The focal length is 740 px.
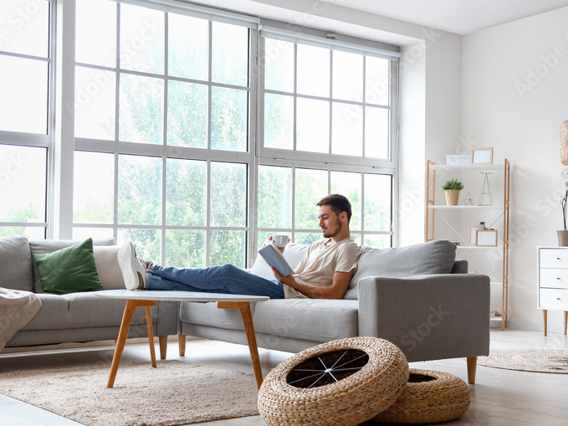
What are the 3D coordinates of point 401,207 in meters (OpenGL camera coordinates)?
(1.13, 0.06, -7.12)

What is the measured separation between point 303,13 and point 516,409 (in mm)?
4252

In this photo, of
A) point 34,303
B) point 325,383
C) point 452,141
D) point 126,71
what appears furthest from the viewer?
point 452,141

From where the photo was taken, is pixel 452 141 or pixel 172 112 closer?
pixel 172 112

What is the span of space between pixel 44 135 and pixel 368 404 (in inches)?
146

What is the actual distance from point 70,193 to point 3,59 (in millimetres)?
1017

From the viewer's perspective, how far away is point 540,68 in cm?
647

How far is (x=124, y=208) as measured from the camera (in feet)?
18.4

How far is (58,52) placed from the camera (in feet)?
17.5

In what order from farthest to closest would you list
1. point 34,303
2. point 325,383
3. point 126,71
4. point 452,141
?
point 452,141, point 126,71, point 34,303, point 325,383

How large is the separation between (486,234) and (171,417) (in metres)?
4.61

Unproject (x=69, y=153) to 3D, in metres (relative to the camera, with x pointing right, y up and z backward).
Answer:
(-1.49, 0.41, -5.28)

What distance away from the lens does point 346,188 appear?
6.86 metres

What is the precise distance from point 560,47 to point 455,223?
73.8 inches

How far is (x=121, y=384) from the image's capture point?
11.3ft

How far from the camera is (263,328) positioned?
12.1ft

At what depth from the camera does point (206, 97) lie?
236 inches

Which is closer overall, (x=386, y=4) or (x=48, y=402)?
(x=48, y=402)

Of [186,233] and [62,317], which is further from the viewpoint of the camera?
[186,233]

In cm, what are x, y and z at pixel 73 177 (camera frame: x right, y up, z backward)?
(-148, 25, -535)

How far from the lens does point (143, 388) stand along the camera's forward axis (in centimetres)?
331

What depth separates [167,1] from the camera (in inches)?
229

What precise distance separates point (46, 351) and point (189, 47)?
8.36ft
